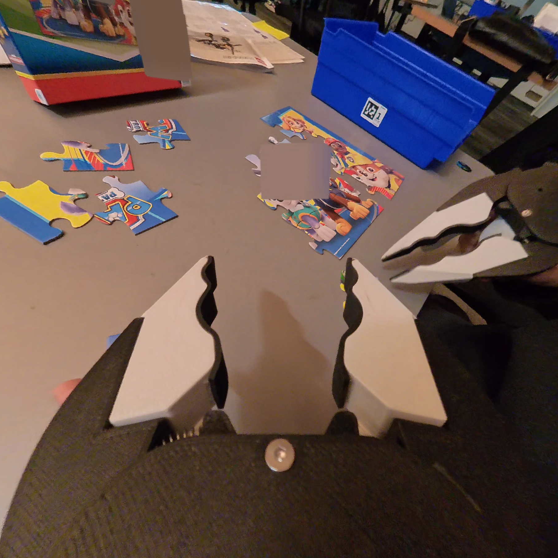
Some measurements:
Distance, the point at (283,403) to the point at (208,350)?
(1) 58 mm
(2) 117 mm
2
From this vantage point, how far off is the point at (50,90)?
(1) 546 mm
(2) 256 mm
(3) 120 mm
2
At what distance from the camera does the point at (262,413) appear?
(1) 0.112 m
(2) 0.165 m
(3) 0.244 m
2
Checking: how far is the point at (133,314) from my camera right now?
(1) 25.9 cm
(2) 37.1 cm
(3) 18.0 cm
3
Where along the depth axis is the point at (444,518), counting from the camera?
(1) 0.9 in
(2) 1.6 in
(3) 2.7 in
2
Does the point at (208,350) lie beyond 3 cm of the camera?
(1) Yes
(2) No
1
